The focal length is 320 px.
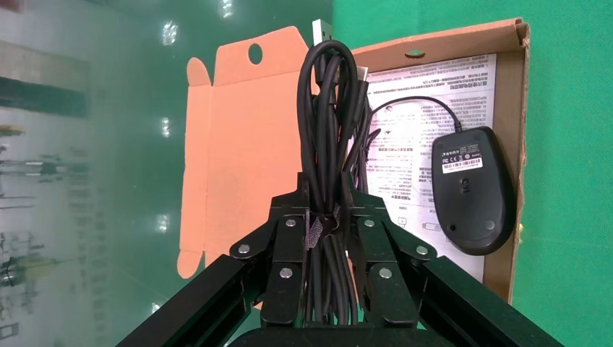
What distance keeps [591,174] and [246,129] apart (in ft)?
1.113

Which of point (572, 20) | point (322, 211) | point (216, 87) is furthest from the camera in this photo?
point (216, 87)

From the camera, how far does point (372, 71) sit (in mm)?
332

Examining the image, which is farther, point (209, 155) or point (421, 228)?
point (209, 155)

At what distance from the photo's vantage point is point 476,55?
0.898 ft

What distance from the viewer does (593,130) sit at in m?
0.230

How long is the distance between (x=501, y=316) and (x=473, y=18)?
28.4 cm

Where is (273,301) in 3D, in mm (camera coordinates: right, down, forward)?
(-9, 33, 84)

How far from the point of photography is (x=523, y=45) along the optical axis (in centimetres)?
23.4

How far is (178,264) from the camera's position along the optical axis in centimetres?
49.8

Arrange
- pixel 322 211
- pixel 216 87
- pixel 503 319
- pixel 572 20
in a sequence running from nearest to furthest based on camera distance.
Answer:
pixel 503 319 → pixel 322 211 → pixel 572 20 → pixel 216 87

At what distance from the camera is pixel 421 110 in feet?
1.008

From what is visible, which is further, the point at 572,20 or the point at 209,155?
the point at 209,155

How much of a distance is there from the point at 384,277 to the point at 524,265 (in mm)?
230

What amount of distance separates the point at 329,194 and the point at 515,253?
187 mm

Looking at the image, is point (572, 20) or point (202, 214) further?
point (202, 214)

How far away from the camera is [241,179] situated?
1.333 ft

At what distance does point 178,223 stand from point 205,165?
122 mm

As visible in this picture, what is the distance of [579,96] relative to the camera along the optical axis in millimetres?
235

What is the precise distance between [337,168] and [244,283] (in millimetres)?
76

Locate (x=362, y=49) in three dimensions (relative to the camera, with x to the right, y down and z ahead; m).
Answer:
(0.052, -0.120, 0.294)

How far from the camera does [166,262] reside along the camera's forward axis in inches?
20.63

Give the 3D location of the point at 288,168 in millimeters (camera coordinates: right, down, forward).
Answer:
(-21, -10, 361)
